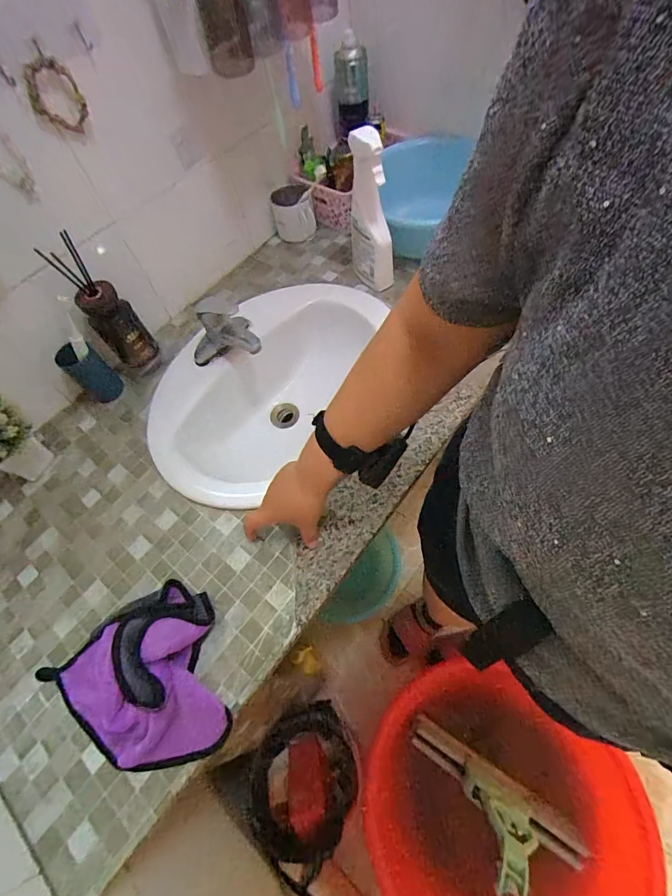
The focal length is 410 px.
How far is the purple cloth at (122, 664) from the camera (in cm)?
48.6
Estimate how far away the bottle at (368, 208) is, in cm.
70.8
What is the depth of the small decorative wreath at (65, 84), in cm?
52.6
